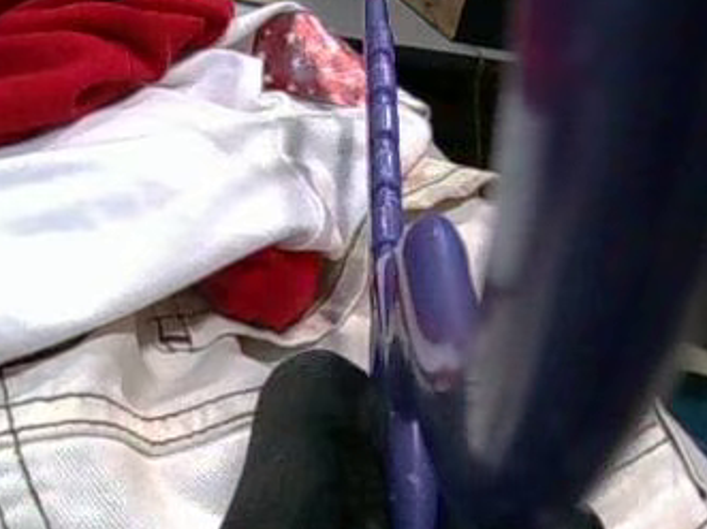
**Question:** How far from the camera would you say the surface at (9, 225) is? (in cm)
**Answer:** Roughly 19.0 centimetres

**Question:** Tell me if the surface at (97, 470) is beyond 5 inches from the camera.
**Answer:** Yes

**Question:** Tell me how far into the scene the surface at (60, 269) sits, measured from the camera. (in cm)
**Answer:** Roughly 18.1 centimetres

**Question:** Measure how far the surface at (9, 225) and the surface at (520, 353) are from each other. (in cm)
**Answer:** Roughly 15.1 centimetres

